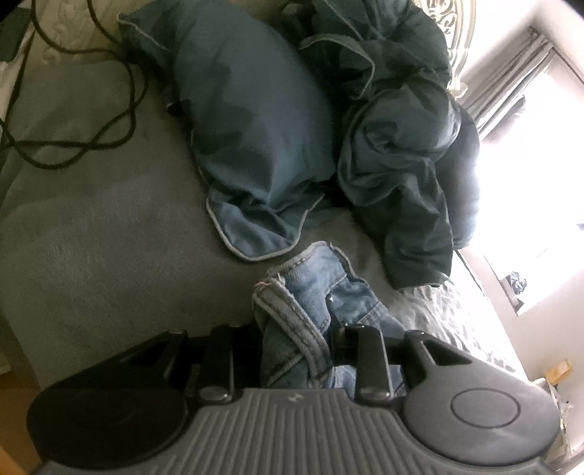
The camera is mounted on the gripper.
Q: how far away is the spot at 223,301 from the camera in this shot
A: 0.170 m
Q: Compare the depth of the spot at 239,148 and the spot at 459,143; which is closer to the camera?
A: the spot at 239,148
Q: Find the distance between the spot at 319,176 and the camera.
A: 0.340 m
Q: Length of the straight line joining the spot at 223,301 and the spot at 165,166?
A: 0.126 m
Q: I'd like the distance from the camera to the spot at 165,166.
A: 0.204 m
